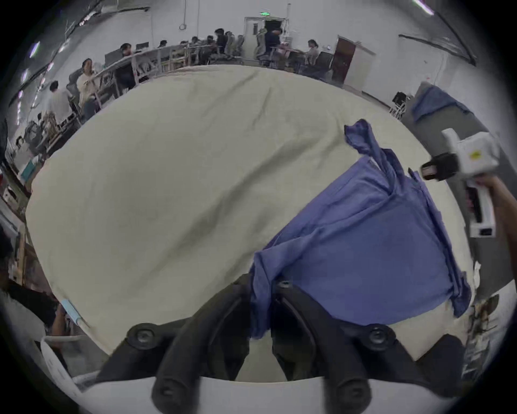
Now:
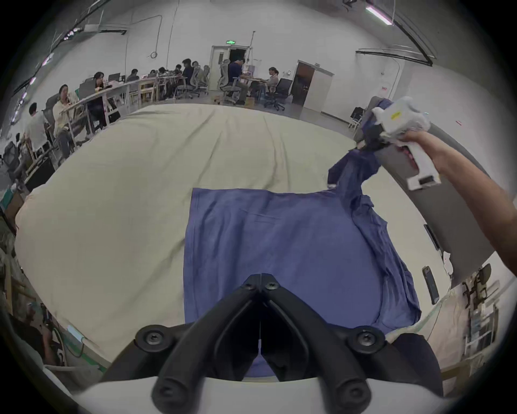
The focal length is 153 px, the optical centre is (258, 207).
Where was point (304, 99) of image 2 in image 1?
[344, 76]
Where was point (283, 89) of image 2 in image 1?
[323, 63]
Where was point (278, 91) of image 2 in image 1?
[318, 64]
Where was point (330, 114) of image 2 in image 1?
[370, 95]
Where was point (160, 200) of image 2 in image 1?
[202, 142]
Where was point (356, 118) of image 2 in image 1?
[398, 104]
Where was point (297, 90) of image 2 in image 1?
[337, 66]
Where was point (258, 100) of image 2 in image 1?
[297, 72]
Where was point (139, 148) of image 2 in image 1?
[174, 96]
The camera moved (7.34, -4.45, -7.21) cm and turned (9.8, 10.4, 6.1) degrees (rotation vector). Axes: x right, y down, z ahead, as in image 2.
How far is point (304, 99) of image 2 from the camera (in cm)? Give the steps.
Match in image 1: (344, 76)
Lens distortion: too large to triangulate
Depth ≈ 558.4 cm
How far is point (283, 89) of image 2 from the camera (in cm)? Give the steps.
Match in image 1: (323, 63)
Lens distortion: too large to triangulate
Depth ≈ 351.8 cm
